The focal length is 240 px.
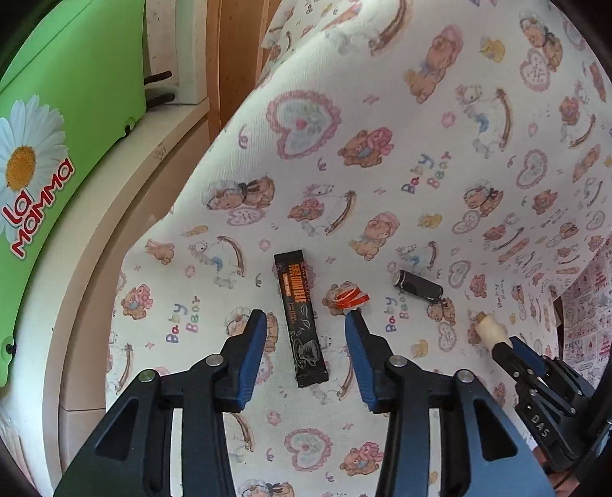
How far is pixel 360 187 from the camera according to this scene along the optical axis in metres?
0.142

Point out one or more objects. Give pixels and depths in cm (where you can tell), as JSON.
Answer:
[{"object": "teddy-bear print cloth", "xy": [382, 172], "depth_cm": 13.1}, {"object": "daisy logo", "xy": [42, 126]}]

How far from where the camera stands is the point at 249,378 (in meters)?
0.075

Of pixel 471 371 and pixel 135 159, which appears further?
pixel 135 159

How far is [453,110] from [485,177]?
54 millimetres

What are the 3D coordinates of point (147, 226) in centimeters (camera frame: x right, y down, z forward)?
(-18.5, -3.4, 23.2)

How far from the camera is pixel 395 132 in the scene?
0.348ft

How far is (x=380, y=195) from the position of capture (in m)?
0.147

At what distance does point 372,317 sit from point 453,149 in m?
0.135

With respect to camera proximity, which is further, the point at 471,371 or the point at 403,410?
the point at 471,371

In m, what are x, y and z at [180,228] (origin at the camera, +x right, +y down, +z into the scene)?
(-0.076, -0.016, 0.130)

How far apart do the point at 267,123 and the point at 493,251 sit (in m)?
0.227

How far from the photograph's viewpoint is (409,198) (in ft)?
0.473

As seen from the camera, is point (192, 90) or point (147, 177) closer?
point (147, 177)

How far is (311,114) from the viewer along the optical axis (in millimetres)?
84

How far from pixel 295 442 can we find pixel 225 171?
0.169 m

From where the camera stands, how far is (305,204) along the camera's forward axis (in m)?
0.148

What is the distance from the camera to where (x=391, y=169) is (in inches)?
5.09
